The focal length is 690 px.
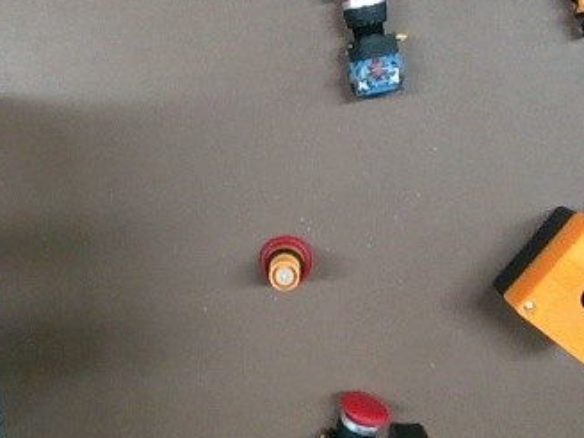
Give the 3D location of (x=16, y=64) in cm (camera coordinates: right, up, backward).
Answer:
(-20.4, 11.4, -49.5)

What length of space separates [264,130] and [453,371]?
0.756 feet

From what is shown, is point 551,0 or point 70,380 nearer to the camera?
point 551,0

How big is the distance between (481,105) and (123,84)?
0.844 feet

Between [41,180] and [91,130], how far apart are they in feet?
0.181

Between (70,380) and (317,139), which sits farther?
(70,380)

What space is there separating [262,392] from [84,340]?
145mm

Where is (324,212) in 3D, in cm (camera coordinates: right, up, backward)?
(2.3, 0.5, -51.2)

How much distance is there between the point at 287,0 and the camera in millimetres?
485

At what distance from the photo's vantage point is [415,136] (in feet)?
1.643

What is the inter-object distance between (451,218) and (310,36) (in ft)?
0.544

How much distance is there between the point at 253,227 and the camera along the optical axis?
0.515 metres

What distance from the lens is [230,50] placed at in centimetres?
49.1

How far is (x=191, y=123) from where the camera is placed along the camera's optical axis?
1.645 feet

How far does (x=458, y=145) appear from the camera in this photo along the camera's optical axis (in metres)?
0.502

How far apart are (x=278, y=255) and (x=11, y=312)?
21.9cm

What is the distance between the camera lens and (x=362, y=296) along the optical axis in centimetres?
52.3

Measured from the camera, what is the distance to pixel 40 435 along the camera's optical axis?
1.800 feet

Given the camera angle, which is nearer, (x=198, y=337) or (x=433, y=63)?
(x=433, y=63)

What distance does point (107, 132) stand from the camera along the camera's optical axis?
50.3 cm

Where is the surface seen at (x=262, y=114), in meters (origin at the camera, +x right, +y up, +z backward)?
(-0.022, 0.076, -0.499)
